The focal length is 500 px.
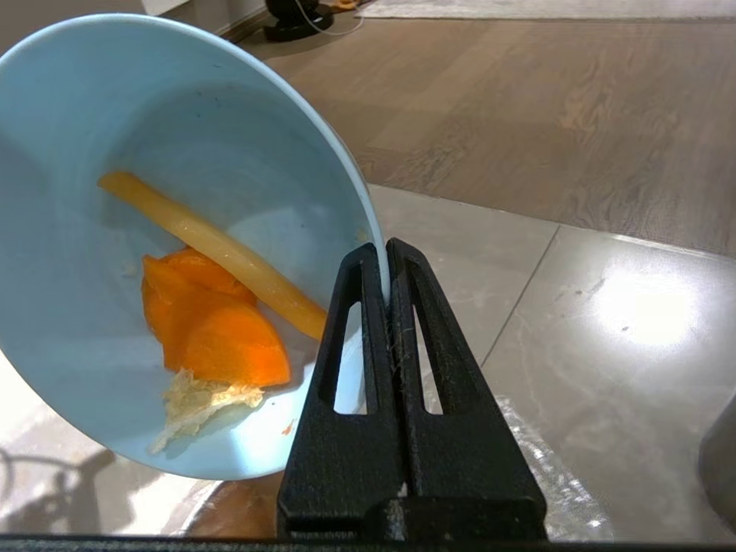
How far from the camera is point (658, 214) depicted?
3.089 ft

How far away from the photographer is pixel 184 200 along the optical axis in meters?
0.169

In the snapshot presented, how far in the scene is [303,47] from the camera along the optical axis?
2.023 m

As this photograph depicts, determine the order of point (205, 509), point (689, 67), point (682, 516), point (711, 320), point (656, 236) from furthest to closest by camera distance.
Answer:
point (689, 67) > point (656, 236) > point (711, 320) > point (682, 516) > point (205, 509)

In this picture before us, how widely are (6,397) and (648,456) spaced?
985 millimetres

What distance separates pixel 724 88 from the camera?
4.164 ft

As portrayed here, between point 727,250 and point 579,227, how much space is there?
231mm

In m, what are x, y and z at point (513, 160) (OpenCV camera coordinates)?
(0.331, -0.265, 1.155)

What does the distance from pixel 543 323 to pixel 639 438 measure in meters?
0.211

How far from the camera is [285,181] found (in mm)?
159

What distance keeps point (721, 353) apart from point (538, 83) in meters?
1.000

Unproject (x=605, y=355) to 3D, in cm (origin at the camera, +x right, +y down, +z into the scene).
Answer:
(33.8, 11.4, 72.3)

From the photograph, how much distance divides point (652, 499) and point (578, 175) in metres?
0.699

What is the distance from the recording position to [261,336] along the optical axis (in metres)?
0.171

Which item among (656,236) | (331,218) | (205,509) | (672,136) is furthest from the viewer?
(672,136)

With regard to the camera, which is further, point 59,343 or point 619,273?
point 619,273

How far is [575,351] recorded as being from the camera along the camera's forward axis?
73.4 centimetres

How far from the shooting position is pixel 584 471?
60.2 cm

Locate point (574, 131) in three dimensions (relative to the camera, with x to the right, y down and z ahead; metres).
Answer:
(0.496, -0.349, 1.218)

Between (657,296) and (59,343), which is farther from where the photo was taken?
(657,296)

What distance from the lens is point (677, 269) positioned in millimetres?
819

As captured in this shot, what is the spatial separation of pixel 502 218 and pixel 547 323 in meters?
0.278

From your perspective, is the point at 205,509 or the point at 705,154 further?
the point at 705,154
